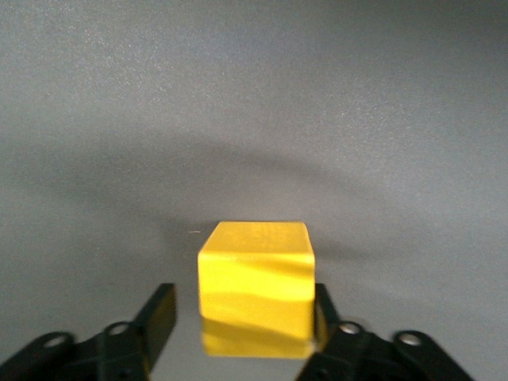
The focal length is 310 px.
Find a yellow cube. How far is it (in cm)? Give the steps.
Pixel: (256, 266)
Endpoints: (199, 288), (314, 290)
Size in pixels = sqrt((314 - 199)^2 + (290 - 288)^2) = 115 px
Actual size: about 4.8 cm
Distance from the camera = focal length * actual size / size in pixels = 310 * 4.8 / 115 = 12.9 cm
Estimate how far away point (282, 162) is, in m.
0.173
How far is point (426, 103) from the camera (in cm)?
16.8
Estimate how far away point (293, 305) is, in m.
0.128
